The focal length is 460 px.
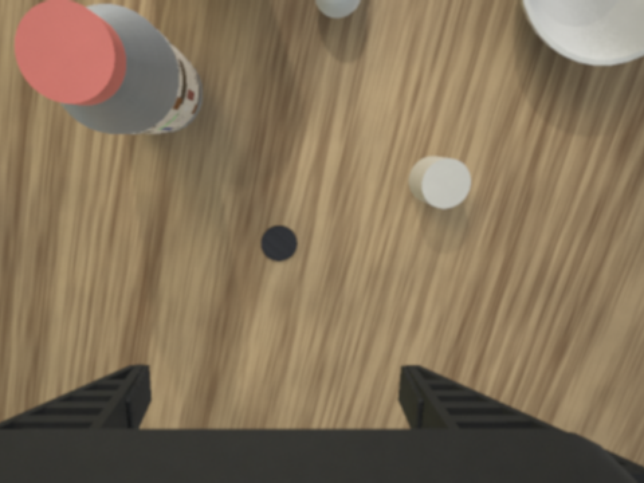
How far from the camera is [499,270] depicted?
0.34 meters

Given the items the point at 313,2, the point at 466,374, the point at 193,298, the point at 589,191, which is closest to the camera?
the point at 313,2

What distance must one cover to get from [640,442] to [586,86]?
0.940 feet

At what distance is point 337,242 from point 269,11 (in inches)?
5.99

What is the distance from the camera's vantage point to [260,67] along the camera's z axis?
282mm

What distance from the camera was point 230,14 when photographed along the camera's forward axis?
0.27 m

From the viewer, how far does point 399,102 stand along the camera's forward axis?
0.981 ft

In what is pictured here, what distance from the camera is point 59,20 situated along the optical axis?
132 millimetres

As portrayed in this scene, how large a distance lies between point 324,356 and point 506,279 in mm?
142

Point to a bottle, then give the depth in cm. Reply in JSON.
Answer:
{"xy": [99, 66], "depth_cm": 13.7}

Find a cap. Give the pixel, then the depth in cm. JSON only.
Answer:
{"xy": [440, 181], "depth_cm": 28.9}

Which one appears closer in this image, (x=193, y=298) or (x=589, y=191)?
(x=193, y=298)

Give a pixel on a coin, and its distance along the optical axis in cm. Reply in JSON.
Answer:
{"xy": [279, 243], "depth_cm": 30.8}

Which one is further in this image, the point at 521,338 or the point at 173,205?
the point at 521,338

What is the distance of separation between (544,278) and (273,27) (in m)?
0.26

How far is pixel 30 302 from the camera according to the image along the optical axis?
11.65 inches

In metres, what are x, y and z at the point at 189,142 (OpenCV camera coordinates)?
(-0.085, -0.063, 0.286)

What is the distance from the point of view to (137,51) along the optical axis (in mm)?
159

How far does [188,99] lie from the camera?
9.03 inches

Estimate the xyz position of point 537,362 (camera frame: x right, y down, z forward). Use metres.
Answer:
(0.162, 0.092, 0.360)
